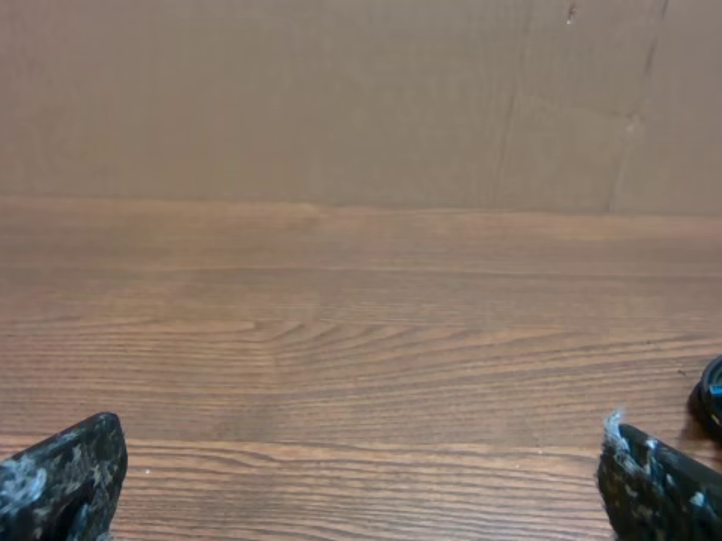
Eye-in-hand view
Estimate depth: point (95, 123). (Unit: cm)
58.3 centimetres

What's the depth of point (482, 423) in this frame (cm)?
31.5 centimetres

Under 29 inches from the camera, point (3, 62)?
yes

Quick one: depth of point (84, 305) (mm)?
421 millimetres

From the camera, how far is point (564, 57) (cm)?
53.4 centimetres

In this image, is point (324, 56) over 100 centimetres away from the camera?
no

